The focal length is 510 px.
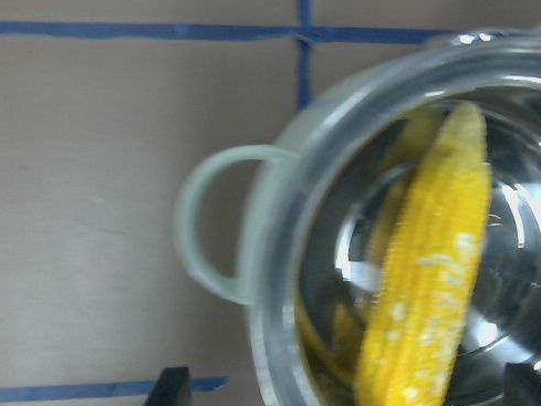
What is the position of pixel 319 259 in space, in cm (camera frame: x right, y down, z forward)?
(2.9, 3.4, 30.9)

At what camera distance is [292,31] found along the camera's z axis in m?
0.335

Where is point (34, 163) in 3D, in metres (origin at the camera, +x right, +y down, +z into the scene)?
(-0.152, -0.026, 0.342)

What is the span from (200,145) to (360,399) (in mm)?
187

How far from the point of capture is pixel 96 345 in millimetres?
361

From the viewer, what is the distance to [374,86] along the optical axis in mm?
210

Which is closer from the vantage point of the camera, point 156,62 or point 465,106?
point 465,106

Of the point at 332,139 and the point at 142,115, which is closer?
the point at 332,139

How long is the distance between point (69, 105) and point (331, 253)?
0.192 m

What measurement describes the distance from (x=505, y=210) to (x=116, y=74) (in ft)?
0.870

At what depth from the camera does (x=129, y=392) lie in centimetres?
36.6

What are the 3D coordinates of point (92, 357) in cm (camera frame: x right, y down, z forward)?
(-12.2, 10.6, 36.3)

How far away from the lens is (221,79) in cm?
33.8

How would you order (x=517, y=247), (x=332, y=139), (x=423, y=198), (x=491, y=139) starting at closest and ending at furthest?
1. (x=332, y=139)
2. (x=423, y=198)
3. (x=491, y=139)
4. (x=517, y=247)

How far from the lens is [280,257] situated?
0.730 feet

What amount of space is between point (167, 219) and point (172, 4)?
0.457 ft

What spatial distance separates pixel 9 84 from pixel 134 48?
8.2cm

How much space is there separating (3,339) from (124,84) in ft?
0.622

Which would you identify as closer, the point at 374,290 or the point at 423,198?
the point at 423,198

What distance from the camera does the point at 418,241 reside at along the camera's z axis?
0.872 ft

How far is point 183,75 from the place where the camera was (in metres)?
0.337

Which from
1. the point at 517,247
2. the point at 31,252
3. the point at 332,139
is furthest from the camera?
the point at 31,252

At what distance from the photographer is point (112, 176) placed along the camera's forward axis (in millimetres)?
345
